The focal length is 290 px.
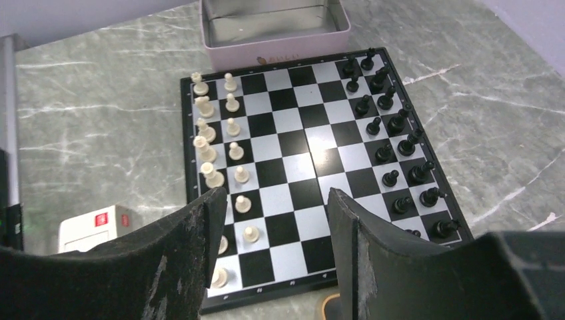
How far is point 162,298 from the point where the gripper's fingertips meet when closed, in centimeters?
8.1

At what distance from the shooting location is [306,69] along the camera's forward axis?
15.07 inches

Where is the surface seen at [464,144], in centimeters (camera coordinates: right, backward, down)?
(21.8, -35.5, -1.8)

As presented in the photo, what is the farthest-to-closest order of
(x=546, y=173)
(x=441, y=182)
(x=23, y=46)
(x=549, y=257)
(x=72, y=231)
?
(x=23, y=46) > (x=546, y=173) > (x=441, y=182) > (x=72, y=231) > (x=549, y=257)

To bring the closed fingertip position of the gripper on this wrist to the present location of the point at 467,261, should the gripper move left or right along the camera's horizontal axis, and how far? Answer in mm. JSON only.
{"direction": "right", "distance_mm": 30}

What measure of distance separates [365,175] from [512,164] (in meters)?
0.19

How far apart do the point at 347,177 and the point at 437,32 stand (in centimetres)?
29.2

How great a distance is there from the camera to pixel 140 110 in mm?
375

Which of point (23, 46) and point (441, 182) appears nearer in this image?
point (441, 182)

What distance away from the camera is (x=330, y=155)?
0.33 metres

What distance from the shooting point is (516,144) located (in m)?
0.35

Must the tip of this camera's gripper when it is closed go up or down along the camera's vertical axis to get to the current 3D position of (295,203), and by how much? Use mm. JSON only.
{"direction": "down", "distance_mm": 29}

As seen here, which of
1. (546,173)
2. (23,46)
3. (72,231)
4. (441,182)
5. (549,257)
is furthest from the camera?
(23,46)

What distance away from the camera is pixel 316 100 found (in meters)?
0.36

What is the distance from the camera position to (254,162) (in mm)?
325

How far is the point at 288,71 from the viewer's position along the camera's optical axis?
0.38 m

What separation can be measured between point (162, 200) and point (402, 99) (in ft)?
1.03

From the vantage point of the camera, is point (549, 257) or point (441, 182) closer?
point (549, 257)

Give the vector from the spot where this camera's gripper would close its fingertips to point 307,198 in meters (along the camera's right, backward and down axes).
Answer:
(0.027, -0.159, 0.023)

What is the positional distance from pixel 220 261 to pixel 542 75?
1.609ft

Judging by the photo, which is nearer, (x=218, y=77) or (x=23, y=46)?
(x=218, y=77)

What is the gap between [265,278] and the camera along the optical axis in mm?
275

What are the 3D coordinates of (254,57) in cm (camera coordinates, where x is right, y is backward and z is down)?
(-4.4, -38.0, -13.3)

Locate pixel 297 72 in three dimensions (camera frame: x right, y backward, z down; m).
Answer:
(0.013, -0.381, -0.114)

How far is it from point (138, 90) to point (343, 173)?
0.962 ft

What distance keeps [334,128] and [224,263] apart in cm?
19.2

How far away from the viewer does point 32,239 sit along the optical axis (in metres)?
0.31
